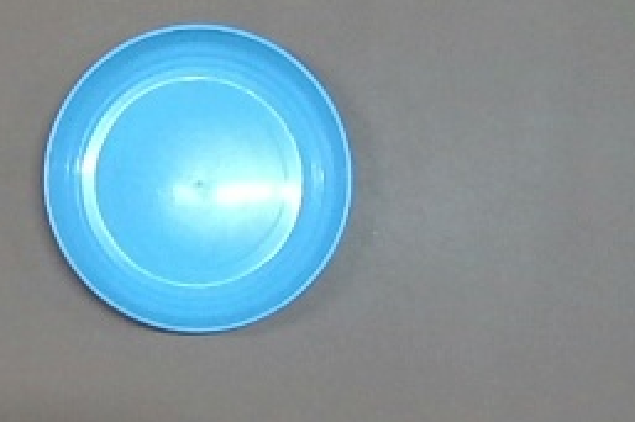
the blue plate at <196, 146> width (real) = 20 centimetres.
